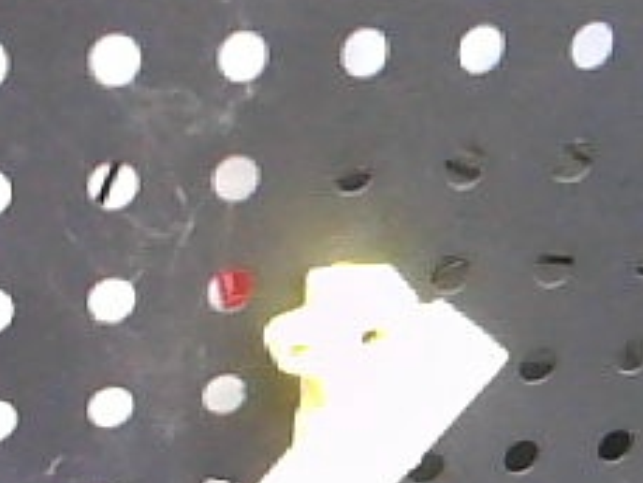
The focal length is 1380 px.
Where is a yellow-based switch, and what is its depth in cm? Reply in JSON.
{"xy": [388, 363], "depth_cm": 18.2}
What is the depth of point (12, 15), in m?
0.161
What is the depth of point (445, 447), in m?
0.207
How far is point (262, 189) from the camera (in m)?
0.180
